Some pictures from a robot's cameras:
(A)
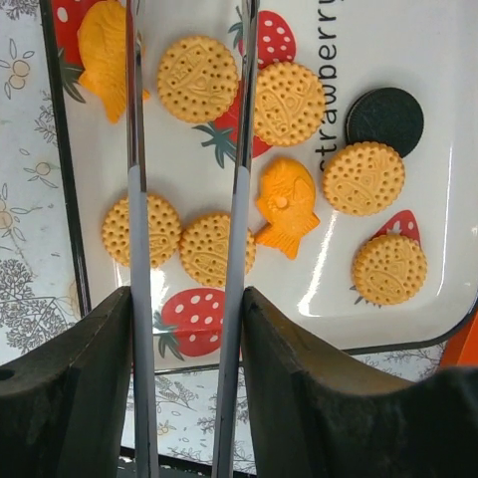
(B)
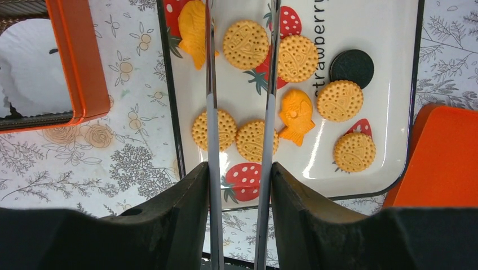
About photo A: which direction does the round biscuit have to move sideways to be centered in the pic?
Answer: left
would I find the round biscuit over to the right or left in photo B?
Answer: right
